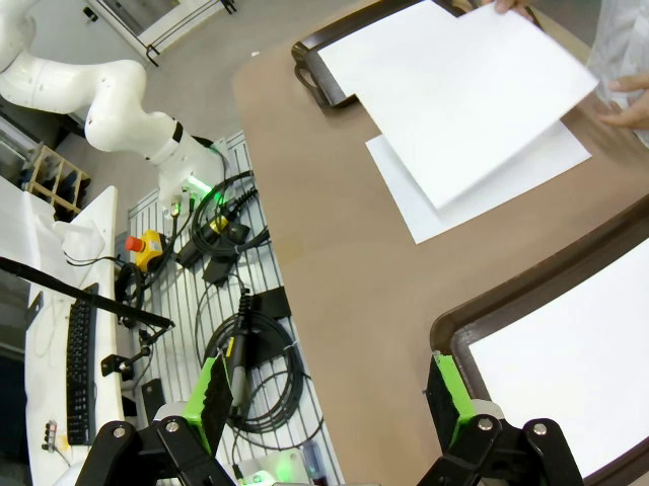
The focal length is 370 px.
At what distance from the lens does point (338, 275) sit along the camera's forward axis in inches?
20.34

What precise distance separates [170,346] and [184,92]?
8.962 ft

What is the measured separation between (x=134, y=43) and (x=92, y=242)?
12.350 feet

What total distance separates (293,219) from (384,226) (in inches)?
6.15

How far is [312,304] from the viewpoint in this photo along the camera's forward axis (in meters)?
0.515

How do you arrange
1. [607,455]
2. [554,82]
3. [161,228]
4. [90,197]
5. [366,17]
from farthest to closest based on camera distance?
[90,197] > [161,228] > [366,17] > [554,82] > [607,455]

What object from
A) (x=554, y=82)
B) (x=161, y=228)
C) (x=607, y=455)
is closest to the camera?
(x=607, y=455)

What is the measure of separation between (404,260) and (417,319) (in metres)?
0.083

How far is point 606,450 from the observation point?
27.7cm

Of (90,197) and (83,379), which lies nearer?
(83,379)

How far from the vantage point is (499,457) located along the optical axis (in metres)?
0.081

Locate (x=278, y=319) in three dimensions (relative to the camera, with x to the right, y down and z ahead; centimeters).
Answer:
(-9.3, 12.9, 69.4)

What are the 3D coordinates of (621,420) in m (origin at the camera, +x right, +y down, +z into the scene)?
(0.331, 0.190, 0.282)

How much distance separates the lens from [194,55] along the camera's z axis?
3.109 metres

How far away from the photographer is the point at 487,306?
39.5cm

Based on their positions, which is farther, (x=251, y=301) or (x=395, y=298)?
(x=251, y=301)

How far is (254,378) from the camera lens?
66.7 cm

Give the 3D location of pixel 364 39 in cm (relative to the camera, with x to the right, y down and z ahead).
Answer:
(8.3, -46.4, 70.6)

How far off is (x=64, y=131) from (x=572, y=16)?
577.1 cm

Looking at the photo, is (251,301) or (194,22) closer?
(251,301)

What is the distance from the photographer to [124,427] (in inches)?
3.37

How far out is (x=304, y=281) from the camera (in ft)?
1.757

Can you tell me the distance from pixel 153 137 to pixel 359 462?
745 millimetres
